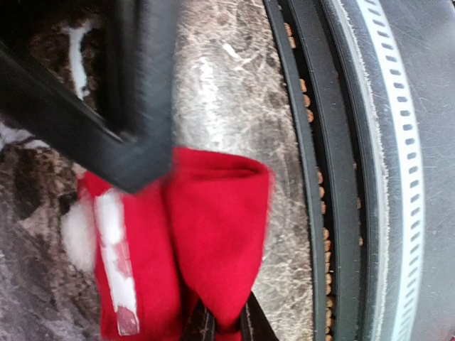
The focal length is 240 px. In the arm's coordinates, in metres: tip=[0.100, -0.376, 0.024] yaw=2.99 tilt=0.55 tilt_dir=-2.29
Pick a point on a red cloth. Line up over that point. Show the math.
Red cloth: pixel (195, 225)
Going straight down, the gripper lands at: (226, 298)
Offset right in the picture ≈ -0.014 m
Offset up in the picture ≈ 0.034 m
Picture right, in the arm's axes = (cos(yaw), sin(yaw)) = (cos(2.99), sin(2.99)) = (-0.989, 0.151)
Picture up, in the arm's axes = (-sin(yaw), cos(yaw)) = (-0.151, -0.989)
Move = offset right × picture right + offset up × picture up = -0.014 × (-0.989, 0.151) + 0.034 × (-0.151, -0.989) = (0.009, -0.036) m
Goal = tip + move = (0.100, -0.376) + (0.009, -0.036) = (0.109, -0.412) m
Length of the move = √(0.009² + (-0.036)²) = 0.037 m
Lined up before the move (within 0.02 m)? 0.037 ≥ 0.02, so no
